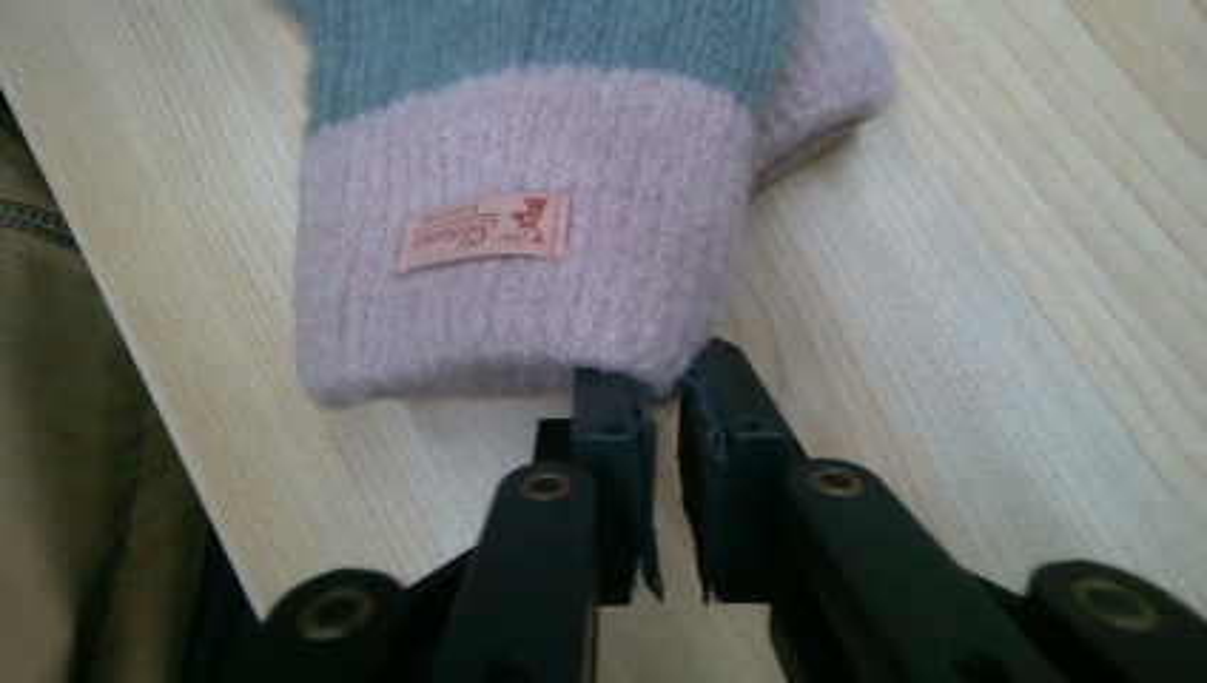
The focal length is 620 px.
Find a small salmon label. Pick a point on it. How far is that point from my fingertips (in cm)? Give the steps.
Where the fingertips would meet: at (651, 377), depth ≈ 11.2 cm
Small salmon label: at (485, 231), depth ≈ 10.3 cm
Ahead = object depth - fingertip depth = 10.3 - 11.2 = -0.9 cm
Right of the fingertips ≈ -2.8 cm
Down from the fingertips ≈ -2.5 cm
Total distance = √(ahead² + right² + down²) = √((-0.9)² + (-2.8)² + (-2.5)²) = 3.9 cm
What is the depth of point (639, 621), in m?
0.125
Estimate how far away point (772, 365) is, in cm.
12.7
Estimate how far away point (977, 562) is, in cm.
12.0
